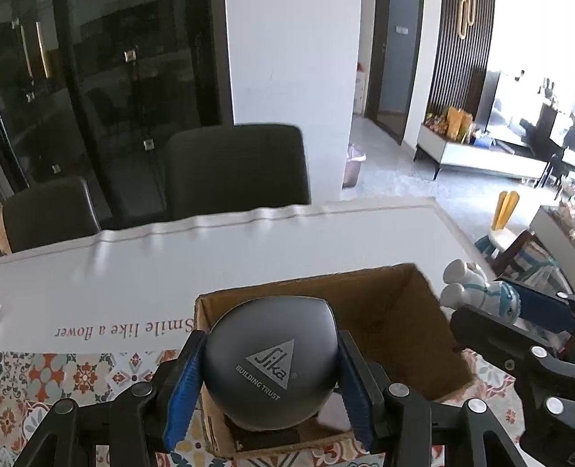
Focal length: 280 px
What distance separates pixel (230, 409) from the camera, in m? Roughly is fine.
0.09 metres.

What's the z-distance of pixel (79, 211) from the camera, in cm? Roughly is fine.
54 centimetres.

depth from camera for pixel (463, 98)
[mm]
2087 millimetres.

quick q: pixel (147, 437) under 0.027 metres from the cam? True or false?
False.

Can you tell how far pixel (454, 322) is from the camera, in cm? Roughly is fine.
11 centimetres.

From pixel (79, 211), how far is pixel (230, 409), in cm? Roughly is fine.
67 centimetres.

